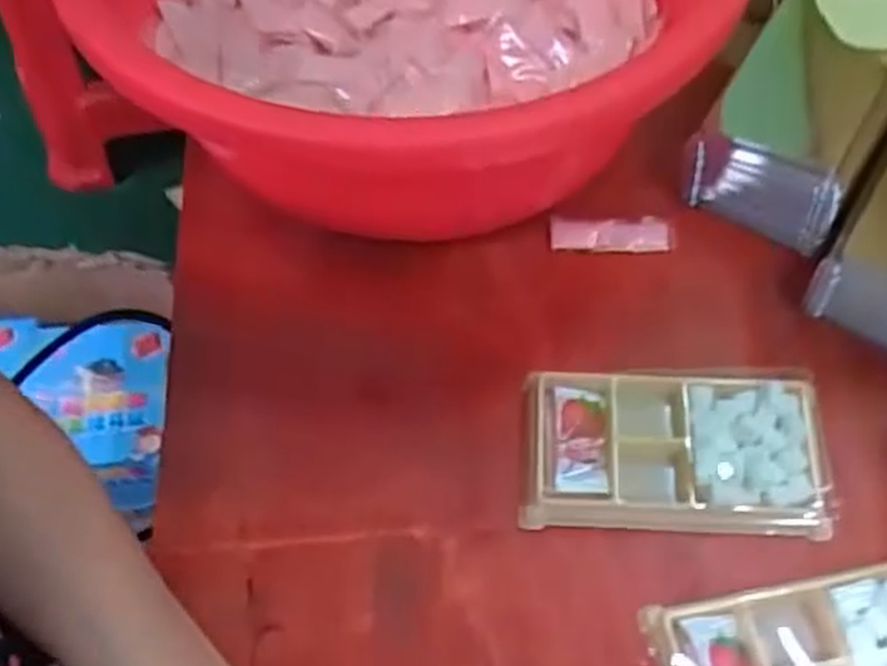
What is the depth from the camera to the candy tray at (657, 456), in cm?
40.1
